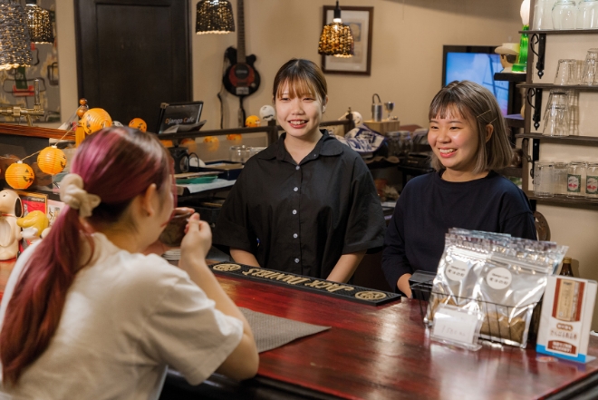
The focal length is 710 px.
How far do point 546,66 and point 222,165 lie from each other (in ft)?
6.08

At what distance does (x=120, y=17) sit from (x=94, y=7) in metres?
0.27

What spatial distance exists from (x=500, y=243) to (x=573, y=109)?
188cm

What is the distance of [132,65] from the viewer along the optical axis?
6.40 metres

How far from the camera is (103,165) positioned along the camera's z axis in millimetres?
1232

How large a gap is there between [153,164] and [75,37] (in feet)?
17.0

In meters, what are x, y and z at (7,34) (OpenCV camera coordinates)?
(-1.08, -0.61, 2.65)

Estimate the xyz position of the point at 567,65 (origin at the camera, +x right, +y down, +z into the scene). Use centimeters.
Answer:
(120, -60, 317)

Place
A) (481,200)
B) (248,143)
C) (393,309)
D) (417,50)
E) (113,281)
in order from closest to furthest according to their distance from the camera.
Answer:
(113,281) → (393,309) → (481,200) → (248,143) → (417,50)

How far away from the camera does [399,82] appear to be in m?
6.83

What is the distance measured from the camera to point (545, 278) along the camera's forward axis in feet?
4.85

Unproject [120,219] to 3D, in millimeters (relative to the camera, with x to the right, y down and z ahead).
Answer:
(-319, 36, 1276)

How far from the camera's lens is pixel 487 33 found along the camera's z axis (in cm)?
637

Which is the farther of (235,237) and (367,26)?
(367,26)

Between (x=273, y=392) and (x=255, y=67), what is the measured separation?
6.49 m

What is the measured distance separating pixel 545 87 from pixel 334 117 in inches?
162

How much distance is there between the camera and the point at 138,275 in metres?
1.21

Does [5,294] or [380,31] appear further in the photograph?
[380,31]

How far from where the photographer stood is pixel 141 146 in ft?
4.13

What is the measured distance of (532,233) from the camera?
2061mm

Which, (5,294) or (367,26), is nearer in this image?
(5,294)

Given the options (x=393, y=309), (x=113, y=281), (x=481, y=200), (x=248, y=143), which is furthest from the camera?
(x=248, y=143)

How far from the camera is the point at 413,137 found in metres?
5.48
